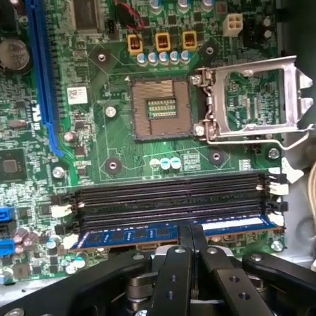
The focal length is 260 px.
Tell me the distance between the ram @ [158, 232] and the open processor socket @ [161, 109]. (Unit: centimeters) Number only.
8.4
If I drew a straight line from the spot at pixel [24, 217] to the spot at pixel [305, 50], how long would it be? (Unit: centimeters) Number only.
22.3
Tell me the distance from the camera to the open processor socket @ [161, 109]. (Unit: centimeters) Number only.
18.3
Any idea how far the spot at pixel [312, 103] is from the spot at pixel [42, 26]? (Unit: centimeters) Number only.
17.9
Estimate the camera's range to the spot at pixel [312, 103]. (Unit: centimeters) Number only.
15.7
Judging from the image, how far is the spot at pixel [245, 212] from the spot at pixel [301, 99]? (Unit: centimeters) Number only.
8.6
